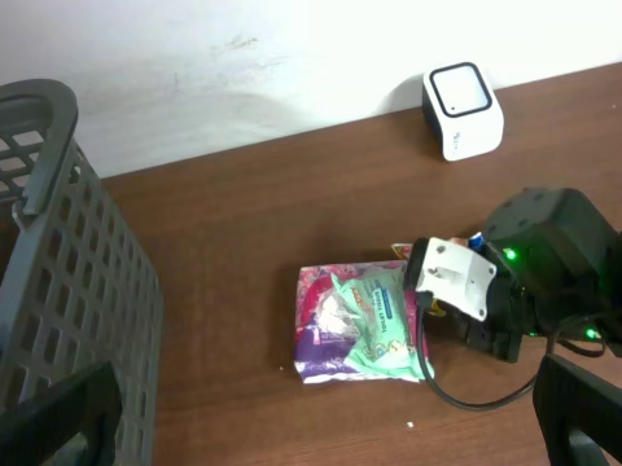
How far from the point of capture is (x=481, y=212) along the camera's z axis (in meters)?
0.552

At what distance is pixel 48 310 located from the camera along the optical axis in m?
0.300

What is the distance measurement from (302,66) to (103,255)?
392 millimetres

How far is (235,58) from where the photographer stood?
1.962 feet

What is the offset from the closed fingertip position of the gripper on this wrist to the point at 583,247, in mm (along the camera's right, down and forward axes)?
(169, -25, 162)

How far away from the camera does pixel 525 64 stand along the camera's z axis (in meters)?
0.660

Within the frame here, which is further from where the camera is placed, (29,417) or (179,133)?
(179,133)

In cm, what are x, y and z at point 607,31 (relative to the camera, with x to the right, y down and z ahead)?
(46.4, -31.6, 63.1)

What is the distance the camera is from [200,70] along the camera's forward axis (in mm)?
606

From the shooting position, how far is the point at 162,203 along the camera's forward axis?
0.667 m

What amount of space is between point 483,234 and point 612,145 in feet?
1.399

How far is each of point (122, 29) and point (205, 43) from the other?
0.103m

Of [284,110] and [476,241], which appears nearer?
[476,241]

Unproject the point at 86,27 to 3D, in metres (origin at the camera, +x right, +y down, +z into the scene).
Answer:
(-0.284, -0.260, 0.542)

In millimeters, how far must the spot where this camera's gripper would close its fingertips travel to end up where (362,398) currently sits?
378

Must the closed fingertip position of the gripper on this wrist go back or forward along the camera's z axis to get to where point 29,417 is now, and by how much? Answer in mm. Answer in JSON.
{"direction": "back", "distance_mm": 25}

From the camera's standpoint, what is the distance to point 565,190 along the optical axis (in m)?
0.267

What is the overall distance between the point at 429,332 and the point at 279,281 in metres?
0.197

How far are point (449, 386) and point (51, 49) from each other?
2.094 ft

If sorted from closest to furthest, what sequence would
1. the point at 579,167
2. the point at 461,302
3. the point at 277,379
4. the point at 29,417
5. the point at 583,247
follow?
the point at 29,417 → the point at 583,247 → the point at 461,302 → the point at 277,379 → the point at 579,167

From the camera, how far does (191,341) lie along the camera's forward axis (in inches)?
20.38

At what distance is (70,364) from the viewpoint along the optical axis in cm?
31.5

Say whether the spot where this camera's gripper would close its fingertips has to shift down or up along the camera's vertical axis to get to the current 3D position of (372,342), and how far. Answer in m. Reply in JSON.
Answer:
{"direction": "down", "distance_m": 0.069}

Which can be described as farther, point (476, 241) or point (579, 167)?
point (579, 167)

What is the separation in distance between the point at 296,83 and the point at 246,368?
41.6 centimetres

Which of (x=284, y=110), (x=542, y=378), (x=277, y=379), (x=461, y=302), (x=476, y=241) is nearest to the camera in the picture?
(x=542, y=378)

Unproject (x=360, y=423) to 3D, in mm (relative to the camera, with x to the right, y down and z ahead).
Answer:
(52, 196, 427)
